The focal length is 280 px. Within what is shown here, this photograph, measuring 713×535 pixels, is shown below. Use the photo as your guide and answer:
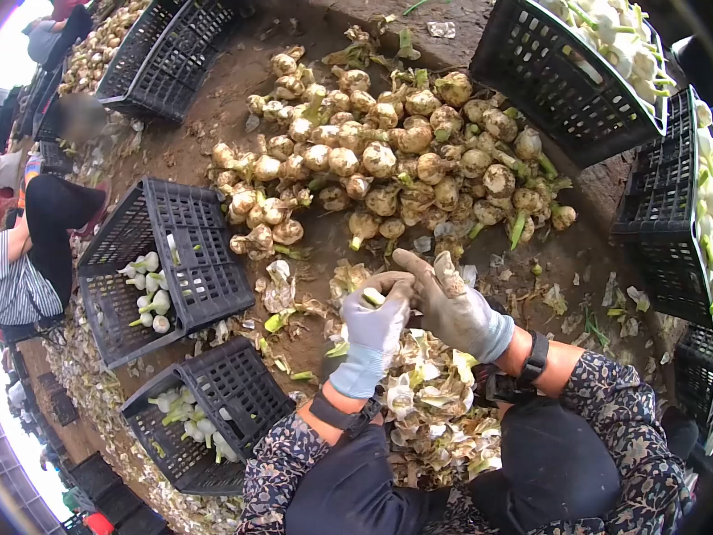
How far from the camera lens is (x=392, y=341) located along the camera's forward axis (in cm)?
29.5

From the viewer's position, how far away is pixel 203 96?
0.57 metres

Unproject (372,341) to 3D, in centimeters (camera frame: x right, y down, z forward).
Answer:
(1.7, 8.0, 29.0)

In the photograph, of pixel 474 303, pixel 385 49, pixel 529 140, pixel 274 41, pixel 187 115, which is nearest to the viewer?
pixel 474 303

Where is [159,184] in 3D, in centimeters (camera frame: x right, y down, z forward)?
(-36.6, -15.3, 39.7)

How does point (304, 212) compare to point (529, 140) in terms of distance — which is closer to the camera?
point (529, 140)

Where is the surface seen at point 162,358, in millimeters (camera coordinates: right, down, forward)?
(-617, 296, 684)

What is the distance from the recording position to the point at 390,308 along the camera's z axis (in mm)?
292

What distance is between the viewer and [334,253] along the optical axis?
0.55m

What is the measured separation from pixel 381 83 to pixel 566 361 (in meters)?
0.61

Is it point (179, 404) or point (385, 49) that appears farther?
point (179, 404)

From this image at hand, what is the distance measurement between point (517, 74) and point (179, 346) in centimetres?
101.9

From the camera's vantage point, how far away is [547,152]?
15.71 inches

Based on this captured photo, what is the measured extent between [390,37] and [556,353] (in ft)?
1.99

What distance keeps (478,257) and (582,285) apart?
0.29 metres

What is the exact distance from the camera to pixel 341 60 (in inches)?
19.56

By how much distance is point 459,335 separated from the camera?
0.29 metres

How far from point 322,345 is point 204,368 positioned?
0.25 m

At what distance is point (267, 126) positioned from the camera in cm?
55.1

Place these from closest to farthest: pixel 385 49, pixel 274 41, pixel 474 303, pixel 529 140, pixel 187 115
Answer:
pixel 474 303 → pixel 529 140 → pixel 385 49 → pixel 274 41 → pixel 187 115

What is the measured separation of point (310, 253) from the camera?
0.56 m

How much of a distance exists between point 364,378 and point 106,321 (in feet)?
2.40
